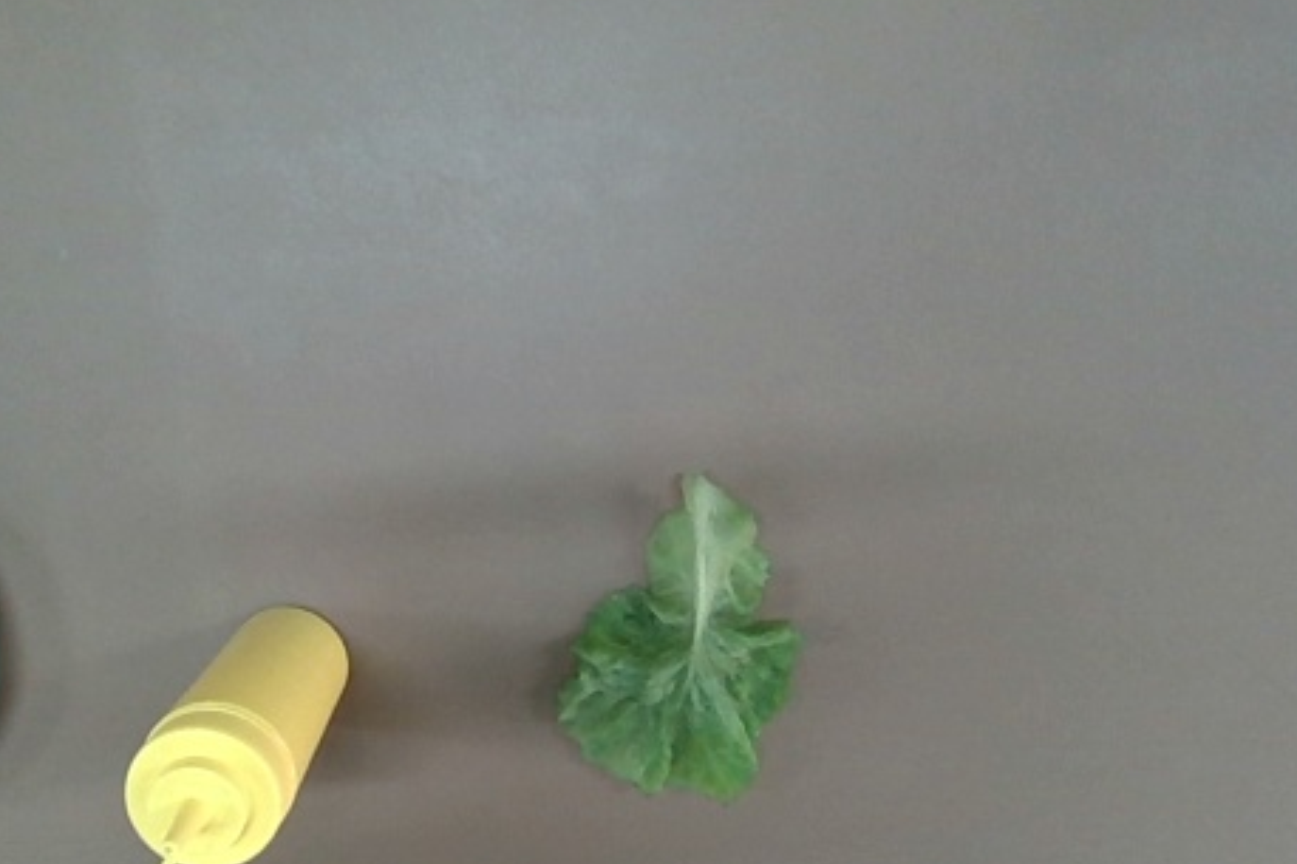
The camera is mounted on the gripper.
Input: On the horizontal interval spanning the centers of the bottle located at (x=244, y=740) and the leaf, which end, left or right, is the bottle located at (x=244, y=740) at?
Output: left
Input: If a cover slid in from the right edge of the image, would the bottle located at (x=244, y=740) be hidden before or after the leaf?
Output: after
